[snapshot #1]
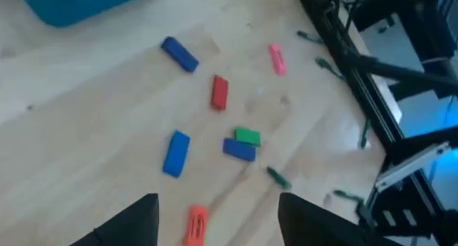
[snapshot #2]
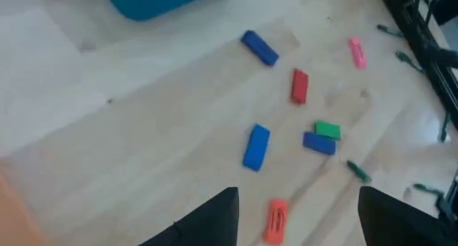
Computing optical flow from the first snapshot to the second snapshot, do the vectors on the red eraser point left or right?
Right
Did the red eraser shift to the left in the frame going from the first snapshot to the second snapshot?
No
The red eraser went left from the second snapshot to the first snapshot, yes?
Yes
